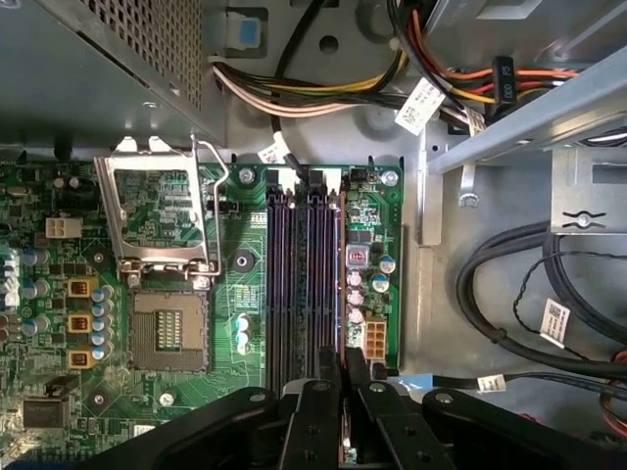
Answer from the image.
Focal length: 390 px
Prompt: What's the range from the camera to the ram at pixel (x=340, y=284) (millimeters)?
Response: Around 190 mm.

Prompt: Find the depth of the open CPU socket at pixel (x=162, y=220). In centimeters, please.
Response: That's 19.8 cm.

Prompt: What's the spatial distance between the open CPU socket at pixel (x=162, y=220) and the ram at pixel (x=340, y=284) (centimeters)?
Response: 9.6 cm or so.

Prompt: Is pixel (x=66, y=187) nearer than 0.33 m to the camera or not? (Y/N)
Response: Y

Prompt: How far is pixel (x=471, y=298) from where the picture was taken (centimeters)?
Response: It's roughly 20.6 cm from the lens.

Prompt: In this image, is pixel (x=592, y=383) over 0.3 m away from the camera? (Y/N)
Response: N

